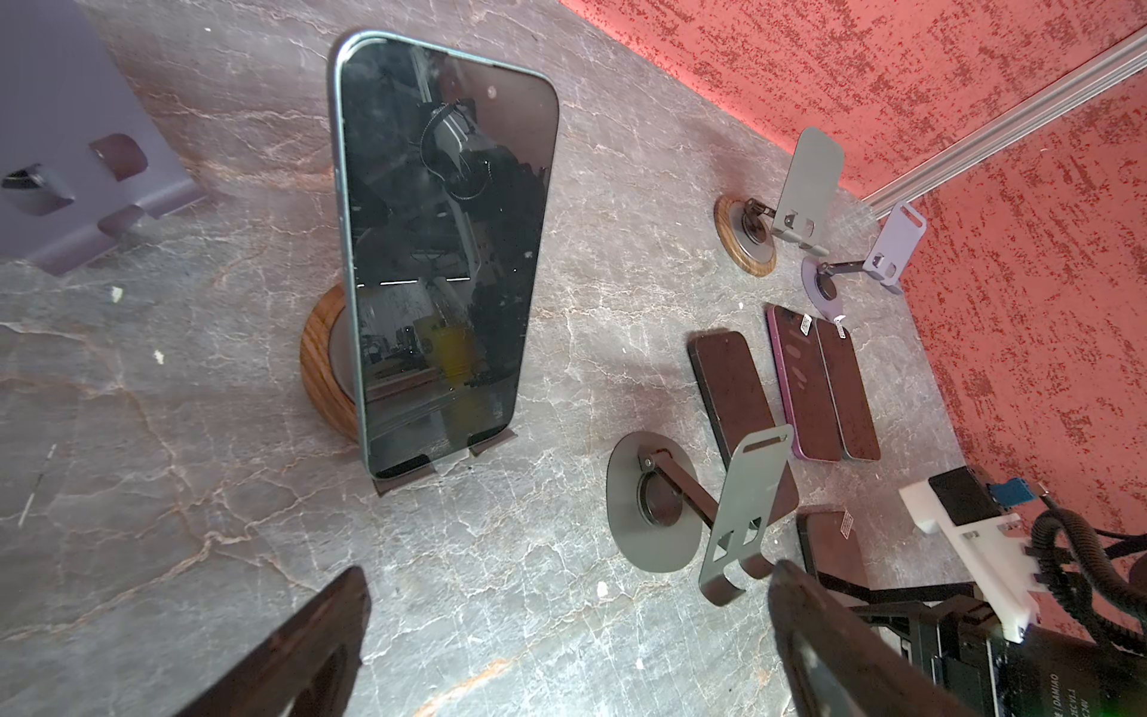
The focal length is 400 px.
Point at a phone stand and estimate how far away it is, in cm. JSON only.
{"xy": [651, 476], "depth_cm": 26.8}
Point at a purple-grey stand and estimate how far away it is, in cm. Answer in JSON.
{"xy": [89, 165], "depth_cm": 14.9}
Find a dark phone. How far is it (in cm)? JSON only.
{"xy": [854, 416], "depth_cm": 43.0}
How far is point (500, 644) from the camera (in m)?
0.20
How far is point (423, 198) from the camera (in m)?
0.12
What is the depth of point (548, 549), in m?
0.22
